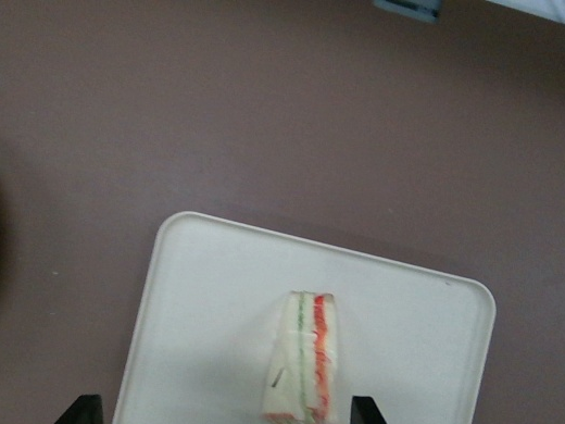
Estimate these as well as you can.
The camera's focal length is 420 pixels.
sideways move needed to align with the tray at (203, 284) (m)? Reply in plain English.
That's 0.048 metres left.
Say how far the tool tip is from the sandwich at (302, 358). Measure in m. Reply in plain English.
Estimated at 0.260 metres.
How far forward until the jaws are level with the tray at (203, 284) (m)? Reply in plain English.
The tray at (203, 284) is 0.288 metres ahead.
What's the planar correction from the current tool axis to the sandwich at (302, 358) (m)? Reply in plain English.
It's 0.054 metres right and 0.079 metres down.
